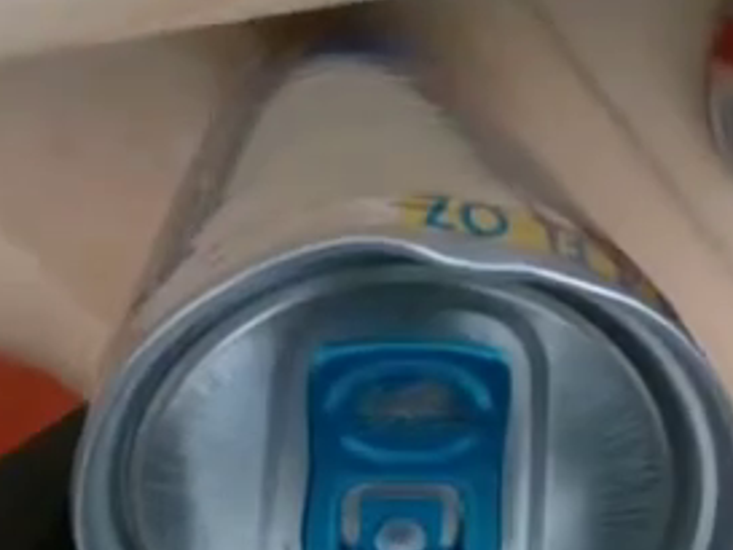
Camera distance of the point at (449, 422), in m? Leave out the unit.
0.069
The point at (643, 57) — depth, in m? Leave out the unit.
0.184
need distance the point at (417, 334) to the point at (345, 548)
[m] Leave out the unit.
0.018
How far from the camera would you say the point at (621, 97) is, in m? Leave out the unit.
0.187
Is the point at (417, 307) less than 0.16 m away from where the picture was taken?
yes
how far the point at (694, 55) from the point at (449, 422)
[m] Leave out the unit.
0.143
The point at (694, 55) — depth, in m? Leave out the unit.
0.185
